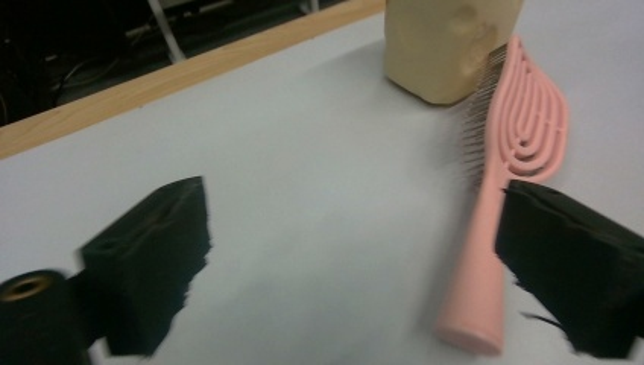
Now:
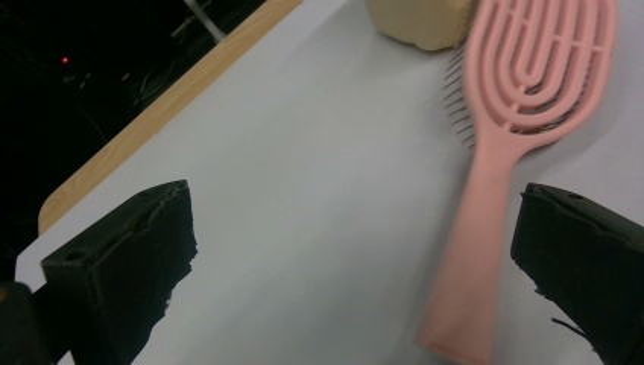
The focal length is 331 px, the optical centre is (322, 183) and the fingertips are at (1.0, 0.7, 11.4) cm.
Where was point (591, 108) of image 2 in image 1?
[554, 169]
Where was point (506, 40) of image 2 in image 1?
[512, 103]
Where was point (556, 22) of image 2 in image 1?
[538, 102]
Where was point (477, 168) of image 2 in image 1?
[487, 189]
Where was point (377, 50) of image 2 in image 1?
[382, 93]
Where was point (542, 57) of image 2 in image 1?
[530, 123]
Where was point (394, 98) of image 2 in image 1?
[398, 131]
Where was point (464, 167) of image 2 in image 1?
[464, 192]
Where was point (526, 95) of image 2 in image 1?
[520, 146]
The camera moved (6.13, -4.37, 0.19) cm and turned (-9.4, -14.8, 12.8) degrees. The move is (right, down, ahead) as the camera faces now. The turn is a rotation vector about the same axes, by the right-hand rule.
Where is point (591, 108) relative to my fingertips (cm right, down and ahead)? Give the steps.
Match in image 1: (554, 169)
Lens distortion: small
Without the rotation = (554, 169) rotated by (9.4, 14.8, -12.8) degrees = (708, 23)
Disparity in x = 708 - 591 = 117 px
Pixels from centre = 708 - 322 = 386 px
Depth = (focal length * move right - pixels from centre * move ahead) / disparity = (331 * 6.13 - 386 * 0.19) / 117 = (2029.03 - 73.34) / 117 = 1955.69 / 117 = 16.7 cm
Right of the camera = (x - centre x) * depth / focal length = (591 - 322) * 16.7 / 331 = 13.6 cm
Down from the camera = (y - centre y) * depth / focal length = (108 - 183) * 16.7 / 331 = -3.8 cm
From the fingertips = (right, down, depth) - fingertips = (13.6, -3.8, 16.7) - (1.0, 0.7, 11.4) = (12.6, -4.5, 5.3) cm
Would the fingertips close on that exact spot? no
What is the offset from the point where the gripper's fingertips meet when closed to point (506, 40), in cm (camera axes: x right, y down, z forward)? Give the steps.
Match in image 1: (512, 103)
Lens distortion: small
Without the rotation = (512, 103) rotated by (9.4, 14.8, -12.8) degrees = (632, -48)
Disparity in x = 632 - 506 = 126 px
Pixels from centre = 632 - 322 = 310 px
Depth = (focal length * move right - pixels from centre * move ahead) / disparity = (331 * 6.13 - 310 * 0.19) / 126 = (2029.03 - 58.9) / 126 = 1970.13 / 126 = 15.6 cm
Right of the camera = (x - centre x) * depth / focal length = (506 - 322) * 15.6 / 331 = 8.7 cm
Down from the camera = (y - centre y) * depth / focal length = (40 - 183) * 15.6 / 331 = -6.7 cm
From the fingertips = (right, down, depth) - fingertips = (8.7, -6.7, 15.6) - (1.0, 0.7, 11.4) = (7.7, -7.4, 4.2) cm
Would the fingertips close on that exact spot? no
